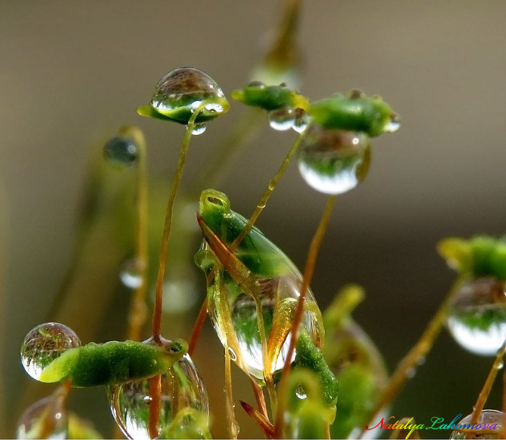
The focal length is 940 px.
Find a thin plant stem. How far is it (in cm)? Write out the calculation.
Location: (162, 271)
Endpoints: (151, 435), (203, 100)
Size in the image = sqrt((203 - 151)**2 + (435 - 100)**2) = 339 px
Real size ~ 1.1 cm
Depth = focal length * real size / size in the image = 940 * 1.1 / 339 = 3.1 cm
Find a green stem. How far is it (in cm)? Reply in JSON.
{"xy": [301, 310], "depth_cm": 2.9}
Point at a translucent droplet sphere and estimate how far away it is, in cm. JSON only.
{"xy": [273, 322], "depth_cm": 3.0}
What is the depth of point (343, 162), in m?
0.03
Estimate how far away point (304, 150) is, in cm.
3.0
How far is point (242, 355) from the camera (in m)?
0.03
